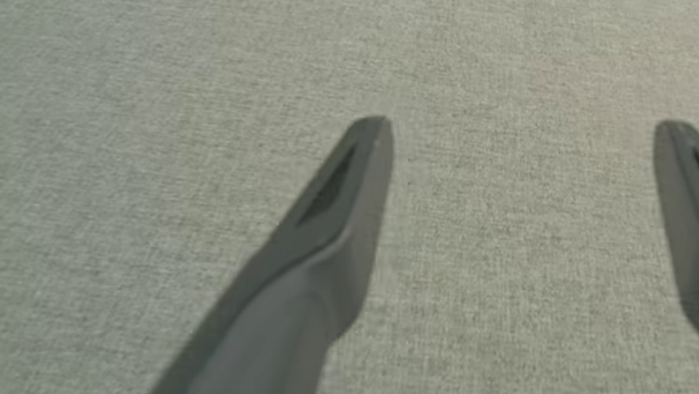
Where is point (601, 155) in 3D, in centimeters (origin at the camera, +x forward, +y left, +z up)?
(23.1, -9.3, 1.4)

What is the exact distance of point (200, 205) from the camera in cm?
21.7

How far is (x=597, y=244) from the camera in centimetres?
20.5

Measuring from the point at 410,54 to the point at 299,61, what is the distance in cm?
4.5

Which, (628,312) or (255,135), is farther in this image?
(255,135)

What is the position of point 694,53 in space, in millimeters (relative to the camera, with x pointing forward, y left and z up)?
(281, -162, 67)

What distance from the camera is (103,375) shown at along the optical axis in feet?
0.601

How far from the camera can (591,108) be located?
0.250 metres

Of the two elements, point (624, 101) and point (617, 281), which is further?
point (624, 101)

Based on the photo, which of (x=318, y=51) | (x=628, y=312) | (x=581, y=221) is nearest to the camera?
(x=628, y=312)

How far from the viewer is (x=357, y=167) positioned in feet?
0.313

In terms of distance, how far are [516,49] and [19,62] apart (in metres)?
0.193

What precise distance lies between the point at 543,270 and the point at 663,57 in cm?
14.3

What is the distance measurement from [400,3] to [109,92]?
12.8 centimetres

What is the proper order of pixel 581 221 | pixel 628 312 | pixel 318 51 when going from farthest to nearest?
pixel 318 51 → pixel 581 221 → pixel 628 312

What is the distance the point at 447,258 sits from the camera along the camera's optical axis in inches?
7.97

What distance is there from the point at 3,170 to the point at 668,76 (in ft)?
0.825

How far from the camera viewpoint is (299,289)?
0.267 ft

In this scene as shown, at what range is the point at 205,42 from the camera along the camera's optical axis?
0.273m

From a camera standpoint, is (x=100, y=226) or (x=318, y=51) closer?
(x=100, y=226)

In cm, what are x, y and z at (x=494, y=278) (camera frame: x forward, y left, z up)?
(19.8, -4.4, -2.5)

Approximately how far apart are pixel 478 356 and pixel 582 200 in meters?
0.070

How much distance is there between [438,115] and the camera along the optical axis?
24.4cm
